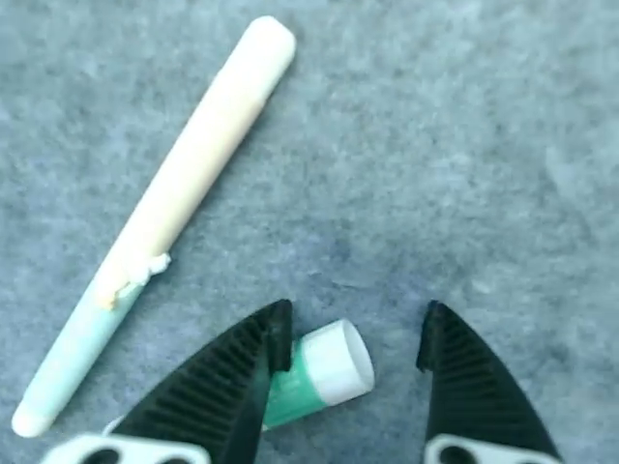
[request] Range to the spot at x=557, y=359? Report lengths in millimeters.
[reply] 121 millimeters
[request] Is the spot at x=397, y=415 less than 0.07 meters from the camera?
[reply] no
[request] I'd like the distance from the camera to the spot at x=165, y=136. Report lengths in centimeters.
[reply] 11.1 centimeters
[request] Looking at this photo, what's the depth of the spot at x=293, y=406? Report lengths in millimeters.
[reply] 114 millimeters
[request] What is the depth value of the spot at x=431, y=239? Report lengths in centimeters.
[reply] 11.3 centimeters
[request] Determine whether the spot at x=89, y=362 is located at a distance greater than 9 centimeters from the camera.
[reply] yes
